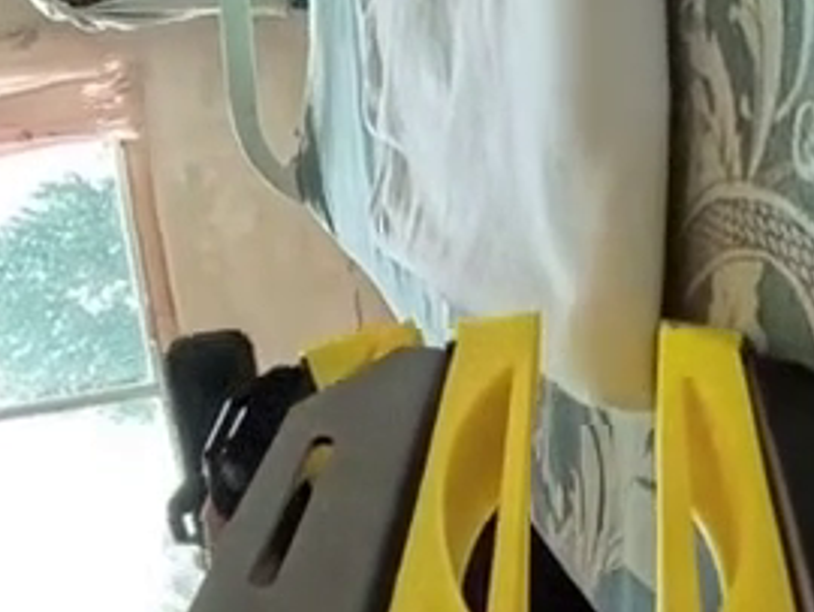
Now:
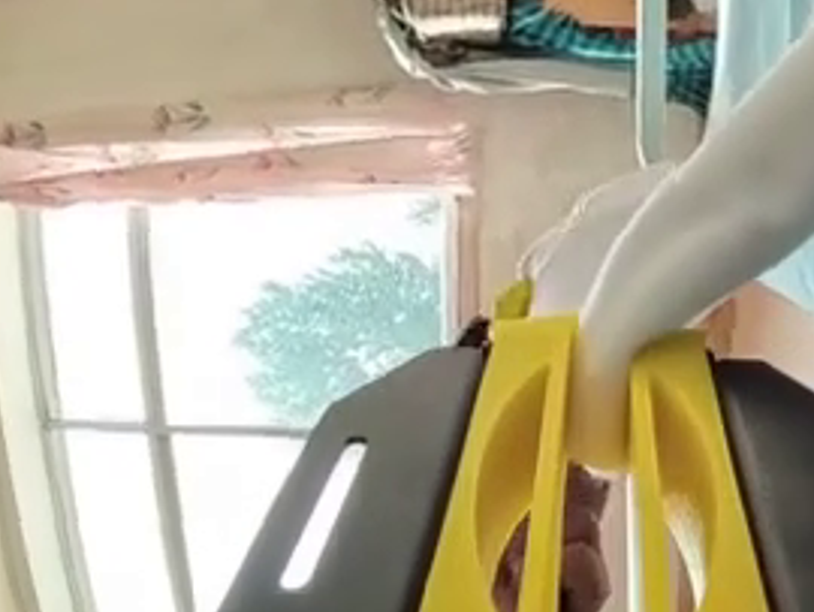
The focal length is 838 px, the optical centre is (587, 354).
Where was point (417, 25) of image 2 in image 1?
out of view
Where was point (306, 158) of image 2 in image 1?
out of view
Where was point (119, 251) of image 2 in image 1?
out of view
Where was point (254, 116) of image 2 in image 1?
out of view
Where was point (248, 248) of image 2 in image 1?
out of view
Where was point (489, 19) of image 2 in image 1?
out of view
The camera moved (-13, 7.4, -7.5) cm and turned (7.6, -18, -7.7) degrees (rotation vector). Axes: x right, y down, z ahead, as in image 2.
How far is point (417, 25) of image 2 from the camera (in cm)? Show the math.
Same point in image 1: out of view, so can't triangulate
Depth by eye ≈ 210.3 cm
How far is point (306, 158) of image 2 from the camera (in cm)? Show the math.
Same point in image 1: out of view, so can't triangulate
Depth by eye ≈ 279.4 cm
